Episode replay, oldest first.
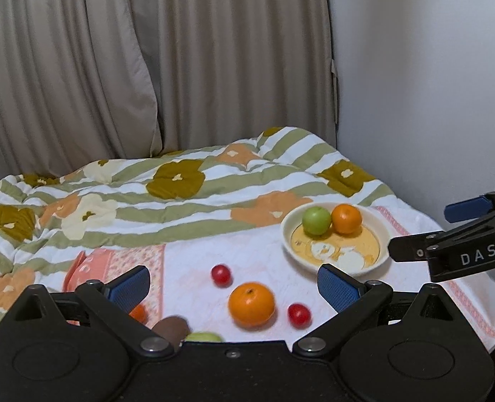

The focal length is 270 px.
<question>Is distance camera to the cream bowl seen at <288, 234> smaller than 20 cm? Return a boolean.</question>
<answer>false</answer>
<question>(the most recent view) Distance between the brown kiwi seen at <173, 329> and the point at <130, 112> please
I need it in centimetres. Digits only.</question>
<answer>116</answer>
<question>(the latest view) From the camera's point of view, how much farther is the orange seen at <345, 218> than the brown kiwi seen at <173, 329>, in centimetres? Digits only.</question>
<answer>16</answer>
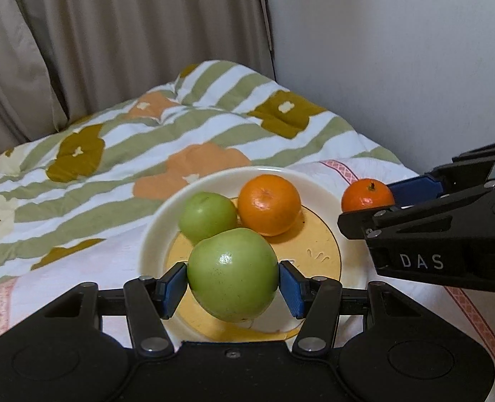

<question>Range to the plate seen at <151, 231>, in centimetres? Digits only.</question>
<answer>24</answer>
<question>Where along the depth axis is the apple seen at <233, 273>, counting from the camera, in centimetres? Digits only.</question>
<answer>12</answer>
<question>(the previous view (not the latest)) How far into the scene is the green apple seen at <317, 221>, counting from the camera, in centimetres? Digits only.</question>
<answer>45</answer>
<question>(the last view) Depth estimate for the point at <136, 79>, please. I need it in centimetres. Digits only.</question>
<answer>108</answer>
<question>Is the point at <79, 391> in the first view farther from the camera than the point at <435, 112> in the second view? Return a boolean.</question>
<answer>false</answer>
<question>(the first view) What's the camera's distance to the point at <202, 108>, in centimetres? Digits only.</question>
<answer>138</answer>
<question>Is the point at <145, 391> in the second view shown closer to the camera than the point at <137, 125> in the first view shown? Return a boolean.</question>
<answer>true</answer>
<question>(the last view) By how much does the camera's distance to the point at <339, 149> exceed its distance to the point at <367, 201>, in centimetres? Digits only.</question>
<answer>42</answer>
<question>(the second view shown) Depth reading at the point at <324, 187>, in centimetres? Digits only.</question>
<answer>26</answer>
